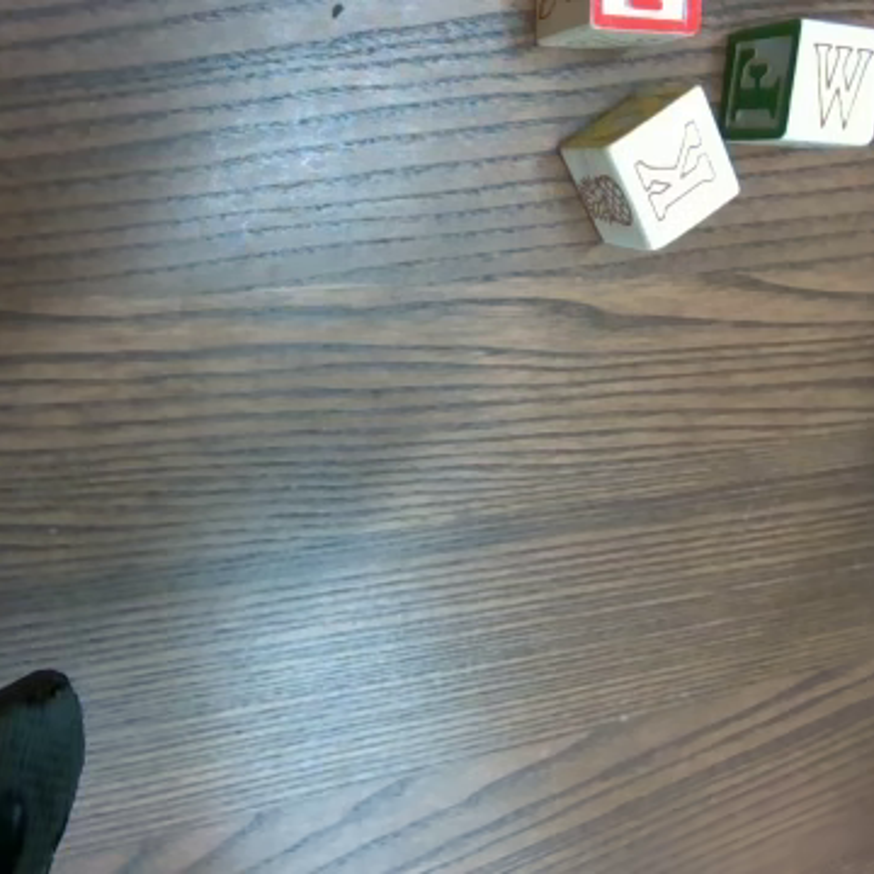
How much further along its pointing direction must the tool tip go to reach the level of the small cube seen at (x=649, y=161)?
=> Approx. 134 mm.
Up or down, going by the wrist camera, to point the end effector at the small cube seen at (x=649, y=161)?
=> Up.
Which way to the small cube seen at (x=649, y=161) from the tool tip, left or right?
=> Right.
